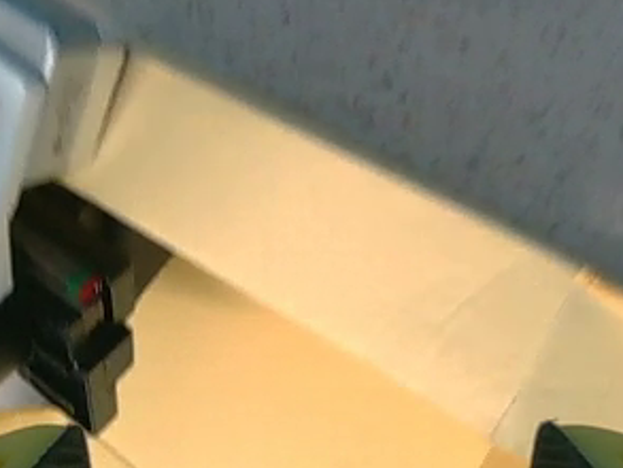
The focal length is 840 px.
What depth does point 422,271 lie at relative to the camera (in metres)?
0.171

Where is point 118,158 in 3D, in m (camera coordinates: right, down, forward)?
(-0.046, -0.018, 0.199)

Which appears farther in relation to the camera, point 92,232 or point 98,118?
point 92,232

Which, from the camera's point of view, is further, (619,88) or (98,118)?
(619,88)

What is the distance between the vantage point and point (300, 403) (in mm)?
290

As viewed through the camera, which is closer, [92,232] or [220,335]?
[92,232]

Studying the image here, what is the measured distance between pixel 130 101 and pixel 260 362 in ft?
0.416

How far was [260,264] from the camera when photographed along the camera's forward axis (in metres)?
0.184

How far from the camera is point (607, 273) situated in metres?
0.253

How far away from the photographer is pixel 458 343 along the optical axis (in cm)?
16.8

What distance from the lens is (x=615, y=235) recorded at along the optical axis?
25.2 centimetres

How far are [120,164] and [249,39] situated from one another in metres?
0.115

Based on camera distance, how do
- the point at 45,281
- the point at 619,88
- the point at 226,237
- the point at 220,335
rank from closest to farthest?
1. the point at 226,237
2. the point at 45,281
3. the point at 619,88
4. the point at 220,335

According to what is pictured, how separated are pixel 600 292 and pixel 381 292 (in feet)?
0.140

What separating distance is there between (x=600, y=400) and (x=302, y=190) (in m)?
0.072

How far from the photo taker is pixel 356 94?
0.282 meters

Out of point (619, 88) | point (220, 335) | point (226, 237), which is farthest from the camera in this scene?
point (220, 335)

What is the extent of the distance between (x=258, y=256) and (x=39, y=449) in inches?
4.09

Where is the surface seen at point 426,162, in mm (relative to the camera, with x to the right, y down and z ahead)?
(38, -24, 273)

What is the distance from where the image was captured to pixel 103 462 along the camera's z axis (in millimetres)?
319

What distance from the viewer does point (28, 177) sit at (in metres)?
0.189

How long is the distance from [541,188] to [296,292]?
0.367 feet

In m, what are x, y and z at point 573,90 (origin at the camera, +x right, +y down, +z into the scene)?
(0.081, -0.045, 0.256)
